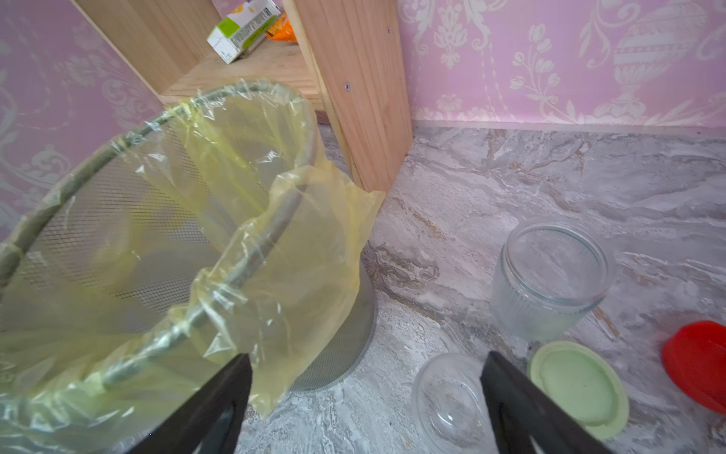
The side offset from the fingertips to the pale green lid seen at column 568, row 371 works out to 213 mm to the right.
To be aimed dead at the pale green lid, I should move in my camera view down.
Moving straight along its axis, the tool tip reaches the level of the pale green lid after 113 mm.
